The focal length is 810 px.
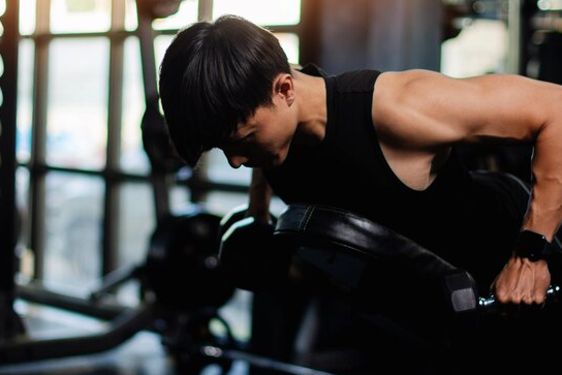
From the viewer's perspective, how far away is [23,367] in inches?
113

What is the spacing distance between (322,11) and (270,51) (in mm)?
1728

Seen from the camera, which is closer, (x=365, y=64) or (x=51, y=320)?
(x=365, y=64)

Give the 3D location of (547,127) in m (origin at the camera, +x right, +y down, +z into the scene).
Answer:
(0.37, -0.08, 1.14)

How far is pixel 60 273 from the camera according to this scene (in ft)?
13.9

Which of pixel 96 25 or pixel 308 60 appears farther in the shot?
pixel 96 25

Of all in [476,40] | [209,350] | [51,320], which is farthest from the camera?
[476,40]

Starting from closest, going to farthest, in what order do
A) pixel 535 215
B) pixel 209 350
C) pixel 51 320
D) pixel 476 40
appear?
1. pixel 535 215
2. pixel 209 350
3. pixel 51 320
4. pixel 476 40

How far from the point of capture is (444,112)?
1153mm

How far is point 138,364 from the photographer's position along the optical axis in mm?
2940

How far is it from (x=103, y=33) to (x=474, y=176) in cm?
275

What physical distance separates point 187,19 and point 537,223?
8.21 feet

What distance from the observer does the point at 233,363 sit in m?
2.92

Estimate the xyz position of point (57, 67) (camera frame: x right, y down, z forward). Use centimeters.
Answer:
(-113, -61, 411)

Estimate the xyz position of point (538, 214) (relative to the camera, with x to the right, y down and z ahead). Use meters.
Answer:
(0.36, 0.04, 1.15)

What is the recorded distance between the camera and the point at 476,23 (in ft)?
16.5

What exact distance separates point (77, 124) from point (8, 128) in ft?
4.61

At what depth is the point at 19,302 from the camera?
4.04 meters

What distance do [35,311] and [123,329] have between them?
128 centimetres

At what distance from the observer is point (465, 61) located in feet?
15.8

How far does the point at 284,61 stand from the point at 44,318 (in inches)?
116

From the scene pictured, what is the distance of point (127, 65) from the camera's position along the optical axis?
3783 millimetres

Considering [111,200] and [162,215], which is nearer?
[162,215]
